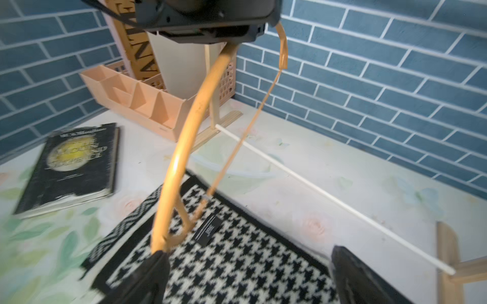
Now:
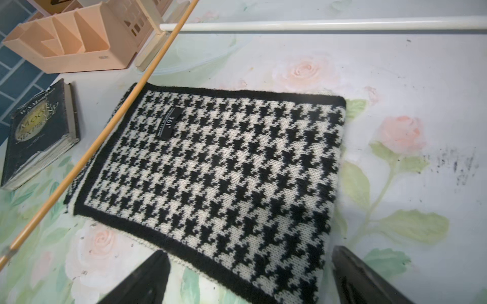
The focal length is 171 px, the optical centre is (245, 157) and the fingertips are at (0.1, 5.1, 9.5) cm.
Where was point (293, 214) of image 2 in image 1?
out of view
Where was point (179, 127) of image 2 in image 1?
[216, 238]
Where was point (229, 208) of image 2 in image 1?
out of view
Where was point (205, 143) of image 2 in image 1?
[234, 267]
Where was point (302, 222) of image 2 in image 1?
out of view
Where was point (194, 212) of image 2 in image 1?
out of view
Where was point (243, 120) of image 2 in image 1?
[268, 259]
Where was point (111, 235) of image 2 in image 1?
out of view
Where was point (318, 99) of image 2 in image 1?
[325, 270]
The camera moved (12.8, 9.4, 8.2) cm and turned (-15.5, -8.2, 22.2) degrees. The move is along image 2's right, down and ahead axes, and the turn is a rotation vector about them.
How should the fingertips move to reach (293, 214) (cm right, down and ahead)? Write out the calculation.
In image 1: out of view, so can't triangulate
Depth ≈ 17.0 cm
Right of the camera ≈ 4.8 cm
Down from the camera ≈ 5.2 cm
Offset = (right, down, depth) - fingertips = (4.8, 5.2, 17.0) - (0.1, 5.1, 9.5) = (4.7, 0.1, 7.5) cm
Between the fingers? no
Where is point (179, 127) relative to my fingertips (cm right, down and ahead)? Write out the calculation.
In image 1: (216, 238)
Lens distortion: small
Corrected for the turn = (216, 238) rotated by (15.5, 8.2, -22.2) degrees = (263, 187)
Disparity in x = 263 - 179 = 84 px
Pixels from centre = 263 - 245 = 18 px
Depth = (focal length · move right - pixels from centre · move ahead) / disparity = (171 · 12.8 - 18 · 8.2) / 84 = (2188.8 - 147.6) / 84 = 2041.2 / 84 = 24.3 cm
Right of the camera ≈ -9.4 cm
Down from the camera ≈ -4.1 cm
Offset = (right, down, depth) - fingertips = (-9.4, -4.1, 24.3) - (0.1, 5.1, 9.5) = (-9.5, -9.2, 14.8) cm
Between the fingers? no
